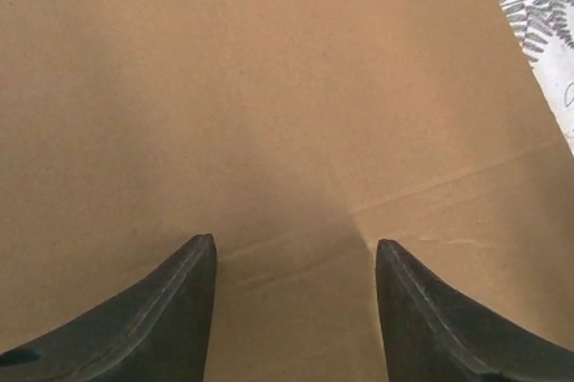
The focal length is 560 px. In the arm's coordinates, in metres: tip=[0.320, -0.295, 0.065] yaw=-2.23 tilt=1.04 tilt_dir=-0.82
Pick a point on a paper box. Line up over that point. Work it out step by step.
Paper box: at (268, 91)
Where the gripper would land: (285, 250)
Offset right in the picture: about -0.005 m
Offset up in the picture: about 0.048 m
Picture right, in the arm's axes = (cos(yaw), sin(yaw)) = (cos(-2.23), sin(-2.23)) = (-0.612, -0.790)
Picture up, in the arm's axes = (-sin(yaw), cos(yaw)) = (0.790, -0.612)
Move = offset right * picture right + offset up * picture up = -0.005 * (-0.612, -0.790) + 0.048 * (0.790, -0.612) = (0.041, -0.025) m
Goal = tip + move = (0.320, -0.295) + (0.041, -0.025) = (0.361, -0.320) m
Length of the move = sqrt(0.041^2 + (-0.025)^2) = 0.048 m
Lined up already (within 0.02 m)? 0.048 >= 0.02, so no
